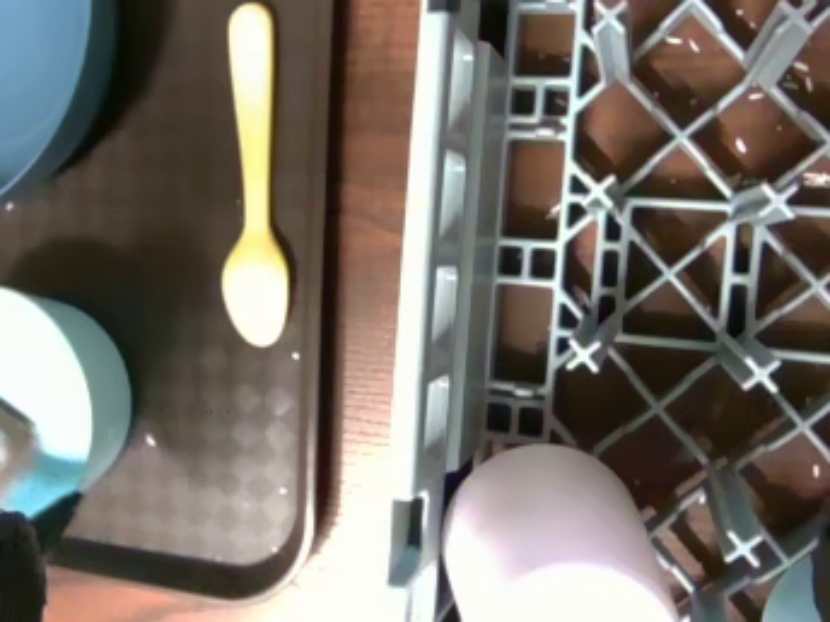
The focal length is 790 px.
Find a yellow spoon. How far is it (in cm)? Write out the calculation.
Location: (256, 278)
Opposite edges: (255, 3), (255, 345)
Size in the image = 345 - 3 = 342 px
True size ~ 16.1 cm
Distance from the camera = focal length * true size / size in the image = 790 * 16.1 / 342 = 37.2 cm
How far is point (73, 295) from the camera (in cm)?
40.7
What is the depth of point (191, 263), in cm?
38.7
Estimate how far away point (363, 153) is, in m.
0.36
